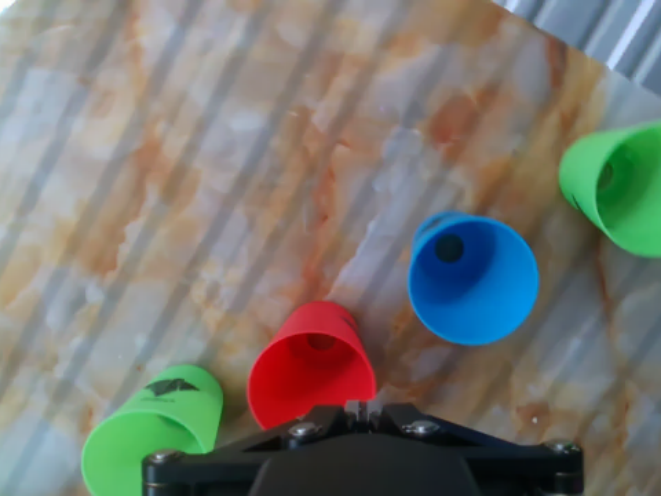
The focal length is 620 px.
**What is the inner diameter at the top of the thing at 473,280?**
Approx. 6.9 centimeters

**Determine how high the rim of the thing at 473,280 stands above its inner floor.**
Approx. 9.2 centimeters

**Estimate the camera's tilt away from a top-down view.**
Approx. 13°

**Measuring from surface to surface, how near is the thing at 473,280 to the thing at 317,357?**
Approx. 3.8 centimeters

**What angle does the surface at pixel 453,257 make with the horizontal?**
Approx. 3°

